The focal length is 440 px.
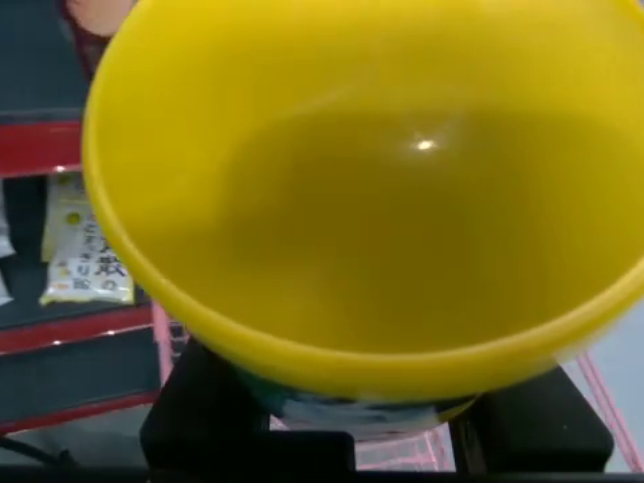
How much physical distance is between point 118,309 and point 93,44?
47.5cm

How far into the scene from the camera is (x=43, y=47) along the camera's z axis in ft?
1.199

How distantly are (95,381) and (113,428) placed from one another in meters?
0.123

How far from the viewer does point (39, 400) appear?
36.75 inches

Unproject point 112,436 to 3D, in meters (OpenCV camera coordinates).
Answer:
(-0.470, 0.438, 0.990)

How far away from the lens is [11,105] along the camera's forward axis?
1.073ft

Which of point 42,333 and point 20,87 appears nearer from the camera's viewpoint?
point 20,87

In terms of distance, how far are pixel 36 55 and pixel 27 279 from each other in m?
0.438

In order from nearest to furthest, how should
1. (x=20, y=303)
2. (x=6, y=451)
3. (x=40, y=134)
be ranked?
(x=40, y=134)
(x=20, y=303)
(x=6, y=451)

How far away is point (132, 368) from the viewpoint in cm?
98.0

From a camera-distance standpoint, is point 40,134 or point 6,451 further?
point 6,451

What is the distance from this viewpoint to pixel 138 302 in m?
0.692

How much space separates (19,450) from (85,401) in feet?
0.529

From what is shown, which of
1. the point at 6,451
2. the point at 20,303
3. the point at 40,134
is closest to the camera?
the point at 40,134

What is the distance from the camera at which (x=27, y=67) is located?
35.0 centimetres

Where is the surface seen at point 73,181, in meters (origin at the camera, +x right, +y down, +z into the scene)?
(-0.419, -0.100, 0.743)

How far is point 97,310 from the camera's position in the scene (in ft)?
2.206

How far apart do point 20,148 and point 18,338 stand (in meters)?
0.451

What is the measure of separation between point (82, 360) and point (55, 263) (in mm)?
397

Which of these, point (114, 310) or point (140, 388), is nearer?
point (114, 310)

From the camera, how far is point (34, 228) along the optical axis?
0.713m

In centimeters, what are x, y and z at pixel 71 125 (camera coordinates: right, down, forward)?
(-19.1, -8.9, 33.7)

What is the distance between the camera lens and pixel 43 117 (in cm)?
32.9
